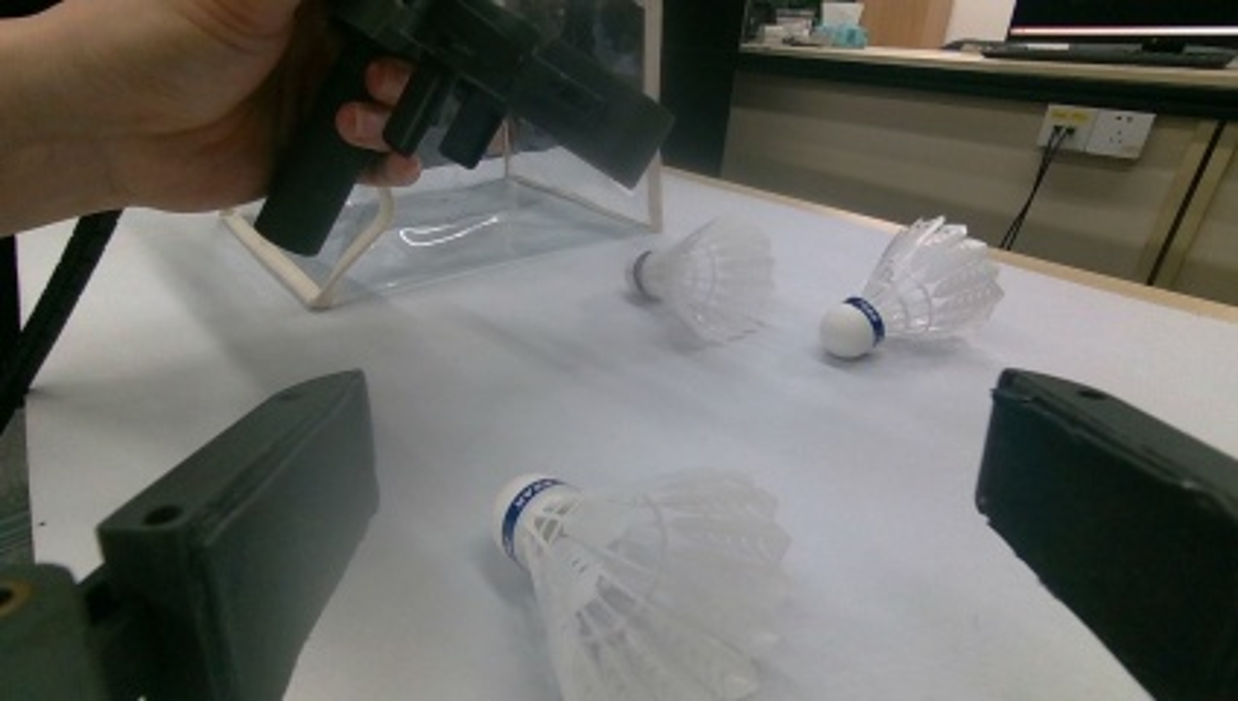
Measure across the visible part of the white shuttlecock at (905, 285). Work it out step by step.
Real size ~ 5.2 cm
Edge pixels: (894, 237), (917, 337)
Size in pixels = sqrt((917 - 894)**2 + (337 - 237)**2) = 103 px
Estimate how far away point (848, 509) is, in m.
0.207
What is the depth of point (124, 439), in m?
0.233
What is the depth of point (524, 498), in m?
0.172
